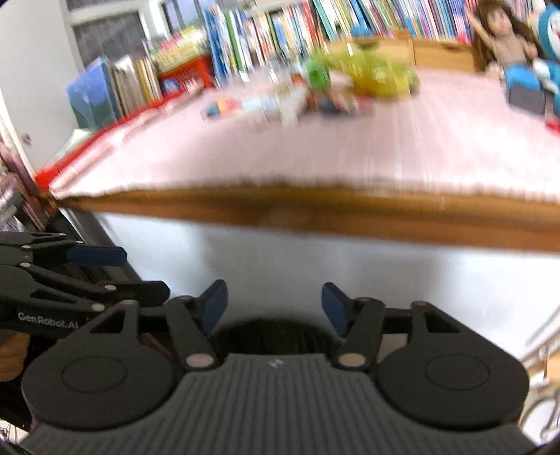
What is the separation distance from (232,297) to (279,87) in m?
0.368

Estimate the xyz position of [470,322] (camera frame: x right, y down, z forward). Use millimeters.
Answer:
(261, 134, 261)

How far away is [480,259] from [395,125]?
0.161m

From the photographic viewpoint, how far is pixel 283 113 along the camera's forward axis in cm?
29.8

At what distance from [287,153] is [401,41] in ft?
1.968

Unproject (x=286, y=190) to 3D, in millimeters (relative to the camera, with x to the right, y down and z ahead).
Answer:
(7, -25, 193)

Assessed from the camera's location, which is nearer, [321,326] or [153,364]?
[153,364]

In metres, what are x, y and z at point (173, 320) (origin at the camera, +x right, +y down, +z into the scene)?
(-0.033, 0.031, 0.074)

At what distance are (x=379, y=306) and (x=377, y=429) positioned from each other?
55mm

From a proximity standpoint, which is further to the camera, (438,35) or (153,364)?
(438,35)

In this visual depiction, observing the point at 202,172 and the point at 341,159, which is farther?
the point at 202,172

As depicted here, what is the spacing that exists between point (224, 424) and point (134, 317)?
0.164ft

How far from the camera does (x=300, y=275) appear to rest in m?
0.325

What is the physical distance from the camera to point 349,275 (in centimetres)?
29.0

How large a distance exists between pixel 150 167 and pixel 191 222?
0.088 m

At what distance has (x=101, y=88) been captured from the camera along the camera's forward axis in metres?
0.554

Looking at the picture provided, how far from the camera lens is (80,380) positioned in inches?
1.51

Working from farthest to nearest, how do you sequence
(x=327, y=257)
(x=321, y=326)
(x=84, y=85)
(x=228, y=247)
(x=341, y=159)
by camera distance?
(x=84, y=85), (x=321, y=326), (x=228, y=247), (x=327, y=257), (x=341, y=159)

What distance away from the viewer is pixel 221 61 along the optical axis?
28.15 inches

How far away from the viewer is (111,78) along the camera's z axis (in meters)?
0.571

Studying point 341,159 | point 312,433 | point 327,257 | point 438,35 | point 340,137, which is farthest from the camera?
point 438,35

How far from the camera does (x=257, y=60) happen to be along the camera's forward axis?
0.710m

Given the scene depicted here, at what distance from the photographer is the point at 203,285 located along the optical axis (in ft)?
1.527
